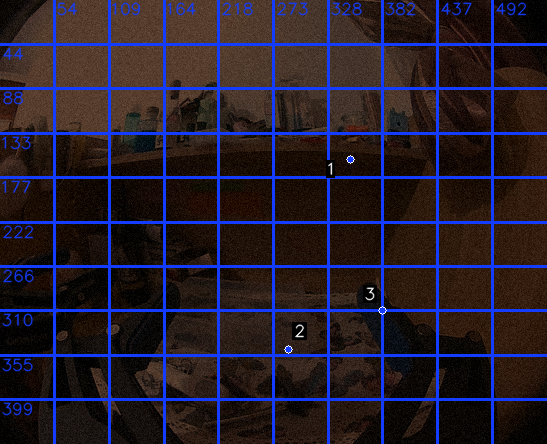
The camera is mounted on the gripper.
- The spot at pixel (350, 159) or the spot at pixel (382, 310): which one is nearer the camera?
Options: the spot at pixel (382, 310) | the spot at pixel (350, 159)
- the spot at pixel (382, 310)
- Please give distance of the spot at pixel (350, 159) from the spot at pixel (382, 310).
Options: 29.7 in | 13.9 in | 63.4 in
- 13.9 in
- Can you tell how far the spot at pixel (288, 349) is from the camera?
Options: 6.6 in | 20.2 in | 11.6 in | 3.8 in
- 11.6 in
